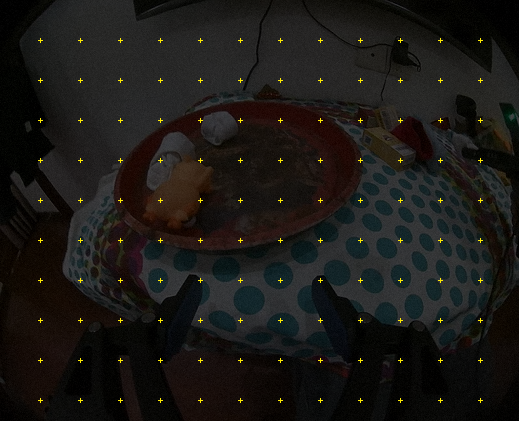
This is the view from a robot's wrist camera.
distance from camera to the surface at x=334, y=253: 17.0 centimeters
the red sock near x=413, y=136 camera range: 21.0 centimeters
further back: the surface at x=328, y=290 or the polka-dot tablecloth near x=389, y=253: the polka-dot tablecloth near x=389, y=253
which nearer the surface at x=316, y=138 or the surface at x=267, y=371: the surface at x=316, y=138
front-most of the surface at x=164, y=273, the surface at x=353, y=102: the surface at x=164, y=273
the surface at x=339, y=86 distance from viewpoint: 39.6 centimeters
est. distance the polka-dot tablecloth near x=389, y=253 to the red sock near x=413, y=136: 20.1 centimeters
